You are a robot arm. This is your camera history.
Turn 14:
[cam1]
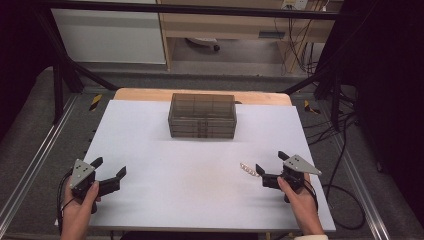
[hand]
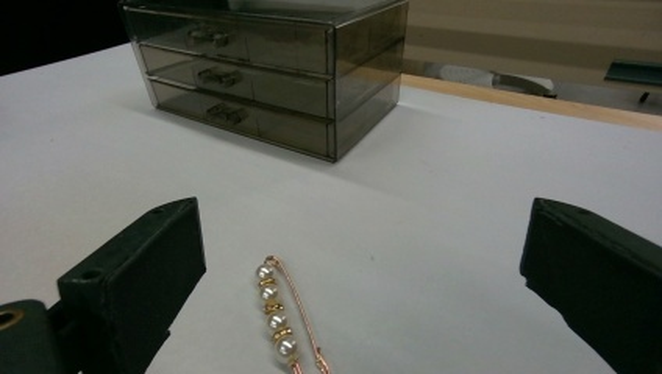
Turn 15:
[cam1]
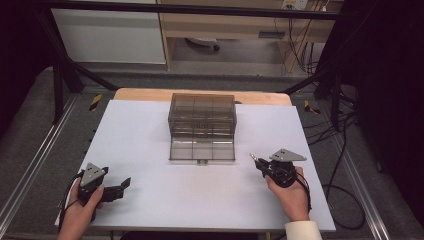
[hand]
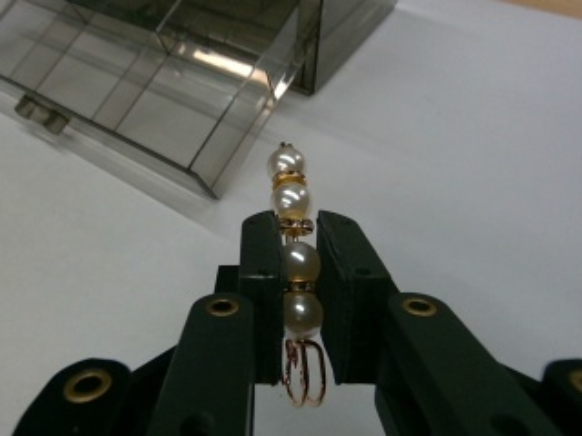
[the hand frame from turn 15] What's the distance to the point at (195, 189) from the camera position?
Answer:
7.8 inches
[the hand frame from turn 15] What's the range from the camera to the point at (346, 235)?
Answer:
3.7 inches
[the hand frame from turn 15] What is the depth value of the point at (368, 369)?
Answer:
3.1 inches
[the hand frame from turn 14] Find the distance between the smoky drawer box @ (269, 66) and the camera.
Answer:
10.1 inches
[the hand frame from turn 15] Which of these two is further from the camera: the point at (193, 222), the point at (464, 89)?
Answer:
The point at (464, 89)
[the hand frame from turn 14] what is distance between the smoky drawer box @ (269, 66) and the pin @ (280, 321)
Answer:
7.3 inches
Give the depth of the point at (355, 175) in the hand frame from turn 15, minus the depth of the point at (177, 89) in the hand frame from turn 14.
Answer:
-4.9 inches
